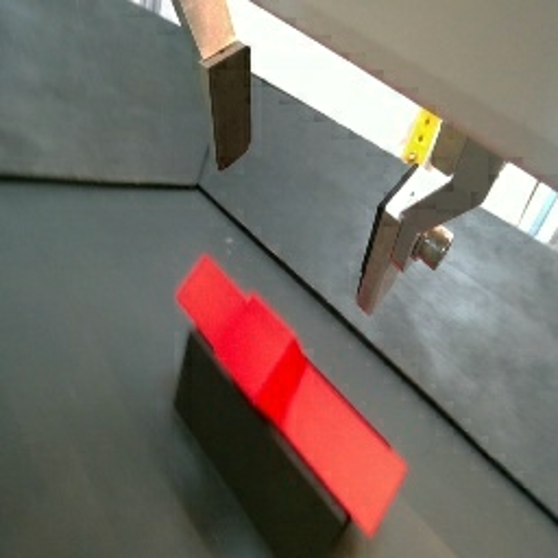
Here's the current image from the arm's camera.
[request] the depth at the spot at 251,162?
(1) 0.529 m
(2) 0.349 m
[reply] (1) 0.529 m
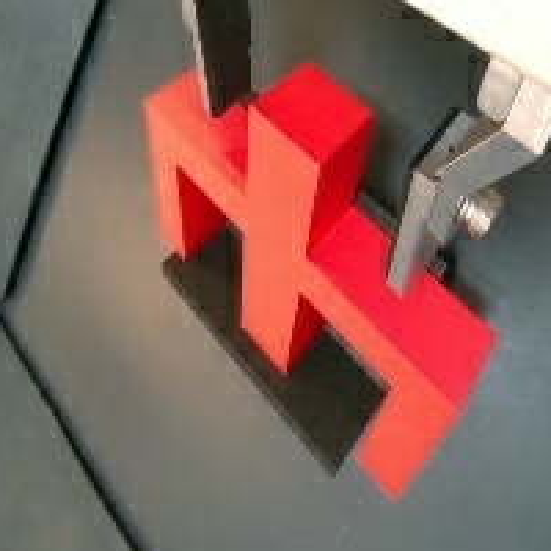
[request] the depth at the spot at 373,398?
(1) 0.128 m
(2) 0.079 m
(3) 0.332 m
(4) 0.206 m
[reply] (4) 0.206 m
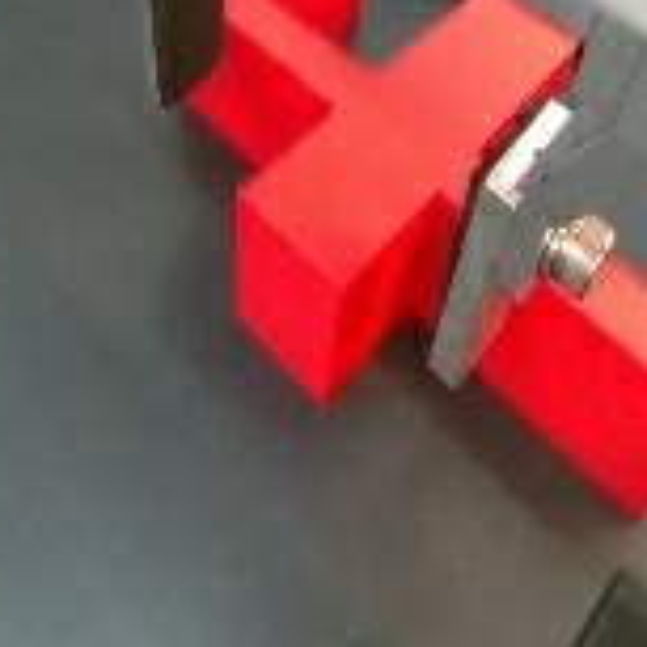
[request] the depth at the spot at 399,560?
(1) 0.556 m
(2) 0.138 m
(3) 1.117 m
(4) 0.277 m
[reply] (2) 0.138 m
